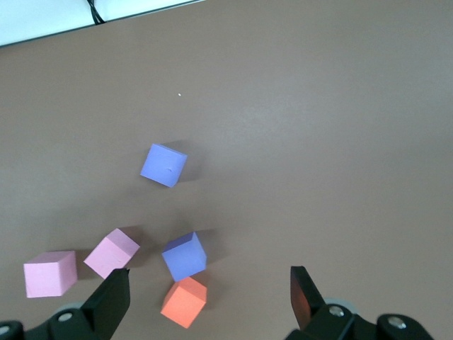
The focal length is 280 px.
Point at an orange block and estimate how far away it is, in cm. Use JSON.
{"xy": [183, 302], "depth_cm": 49.8}
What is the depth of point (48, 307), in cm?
55.1
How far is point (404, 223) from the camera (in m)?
0.562
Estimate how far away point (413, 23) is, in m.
0.532
